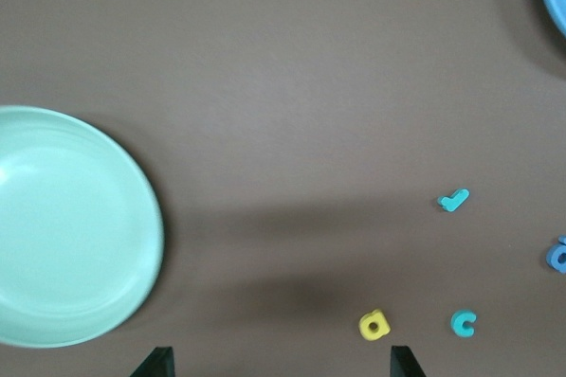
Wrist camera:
What's the vertical misalignment between the gripper heading and the plate at 82,235, seen in the wrist cam, in cm? Tell me briefly. Answer: Nudge it 3.1 cm up.
how much further forward from the fingertips to the plate at 82,235
I need it in cm. Tell me briefly. Answer: 15.4 cm more.
Looking at this frame, should the TCP go left to align with the plate at 82,235? Answer: yes
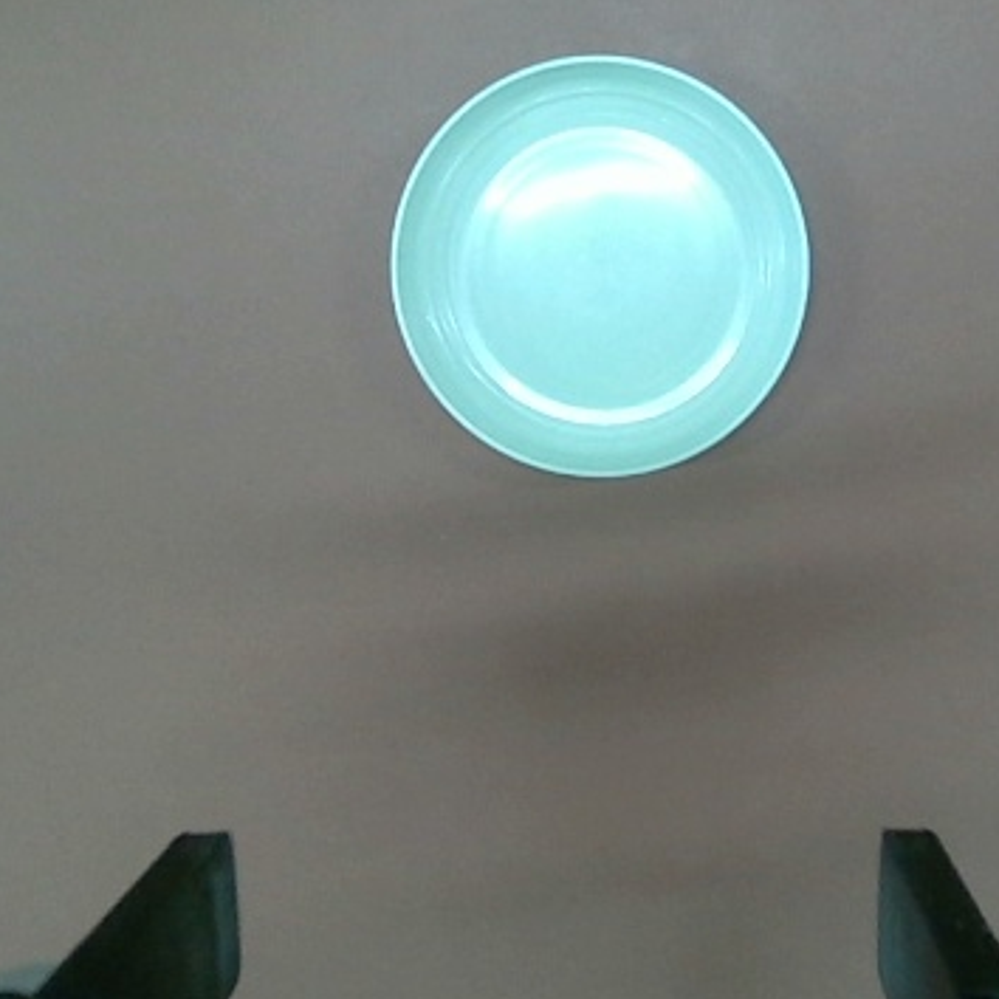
What's the vertical misalignment between the gripper heading and the plate at 599,258, seen in the wrist cam, in cm? Tell me briefly. Answer: Nudge it 11.8 cm up.
how much further forward from the fingertips to the plate at 599,258
I need it in cm. Tell me briefly. Answer: 38.0 cm more.
